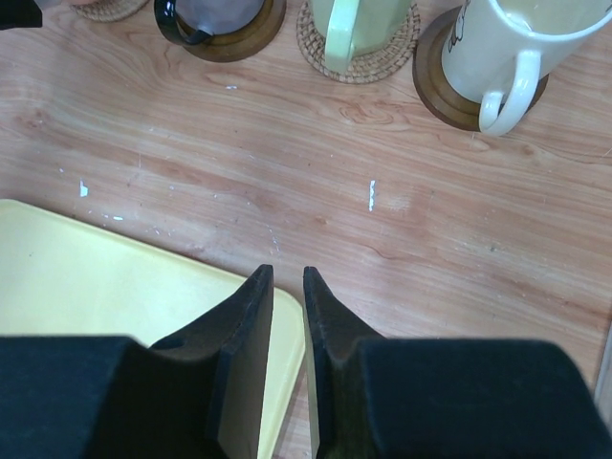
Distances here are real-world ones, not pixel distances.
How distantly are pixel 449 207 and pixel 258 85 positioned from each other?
19.6 cm

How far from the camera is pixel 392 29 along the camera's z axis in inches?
10.76

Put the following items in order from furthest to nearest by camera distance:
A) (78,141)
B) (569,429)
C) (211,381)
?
(78,141) → (211,381) → (569,429)

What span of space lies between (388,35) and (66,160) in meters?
0.295

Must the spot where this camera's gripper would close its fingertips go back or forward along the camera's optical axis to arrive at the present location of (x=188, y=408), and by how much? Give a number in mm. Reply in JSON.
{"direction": "back", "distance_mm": 96}

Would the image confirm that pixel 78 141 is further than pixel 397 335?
Yes

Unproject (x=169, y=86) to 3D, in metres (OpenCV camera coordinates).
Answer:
(-0.120, -0.126, 0.333)

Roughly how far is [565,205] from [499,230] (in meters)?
0.059

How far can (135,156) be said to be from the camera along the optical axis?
328 millimetres

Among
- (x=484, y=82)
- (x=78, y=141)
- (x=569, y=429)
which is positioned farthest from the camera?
(x=78, y=141)

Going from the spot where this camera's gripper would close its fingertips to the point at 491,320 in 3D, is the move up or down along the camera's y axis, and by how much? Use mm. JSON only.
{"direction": "down", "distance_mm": 56}

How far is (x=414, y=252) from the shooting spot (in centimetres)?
30.6

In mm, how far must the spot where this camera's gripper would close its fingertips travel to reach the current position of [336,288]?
164

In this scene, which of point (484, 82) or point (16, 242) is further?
point (16, 242)

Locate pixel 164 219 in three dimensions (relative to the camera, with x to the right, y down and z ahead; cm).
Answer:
(-11.9, -0.7, 32.1)

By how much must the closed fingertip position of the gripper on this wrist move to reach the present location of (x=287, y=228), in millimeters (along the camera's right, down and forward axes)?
(-7, -19, 165)

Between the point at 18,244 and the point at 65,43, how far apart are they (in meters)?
0.189

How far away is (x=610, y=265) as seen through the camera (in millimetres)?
297

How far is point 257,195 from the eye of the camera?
1.044 feet

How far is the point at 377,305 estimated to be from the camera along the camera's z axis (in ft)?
0.996

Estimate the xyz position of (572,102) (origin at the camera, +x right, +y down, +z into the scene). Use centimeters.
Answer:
(22.8, -10.5, 31.1)

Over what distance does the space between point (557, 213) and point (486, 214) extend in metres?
0.058

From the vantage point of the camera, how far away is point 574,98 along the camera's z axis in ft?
1.022

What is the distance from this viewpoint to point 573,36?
0.211m

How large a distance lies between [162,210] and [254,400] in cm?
24.9

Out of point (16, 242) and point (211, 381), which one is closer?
point (211, 381)

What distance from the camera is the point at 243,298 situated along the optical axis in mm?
107
